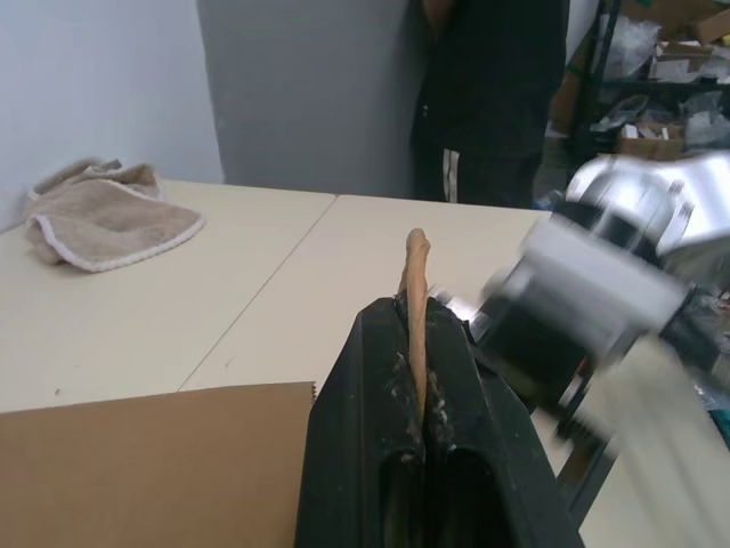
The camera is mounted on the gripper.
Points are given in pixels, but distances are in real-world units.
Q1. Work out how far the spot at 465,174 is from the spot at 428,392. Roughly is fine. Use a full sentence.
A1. The direct distance between the spot at 465,174 and the spot at 428,392 works out to 93 centimeters.

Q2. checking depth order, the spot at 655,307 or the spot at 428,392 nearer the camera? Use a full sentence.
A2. Comparing the spot at 655,307 with the spot at 428,392, the nearer to the camera is the spot at 428,392.

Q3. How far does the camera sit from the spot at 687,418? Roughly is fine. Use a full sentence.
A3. The spot at 687,418 has a depth from the camera of 32 centimeters.

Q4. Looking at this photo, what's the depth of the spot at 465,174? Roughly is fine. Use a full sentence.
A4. The scene depth at the spot at 465,174 is 95 centimeters.

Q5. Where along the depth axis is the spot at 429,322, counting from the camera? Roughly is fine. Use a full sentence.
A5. The distance between the camera and the spot at 429,322 comes out to 8 centimeters.

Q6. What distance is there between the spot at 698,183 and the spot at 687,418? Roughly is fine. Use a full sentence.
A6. The direct distance between the spot at 698,183 and the spot at 687,418 works out to 19 centimeters.

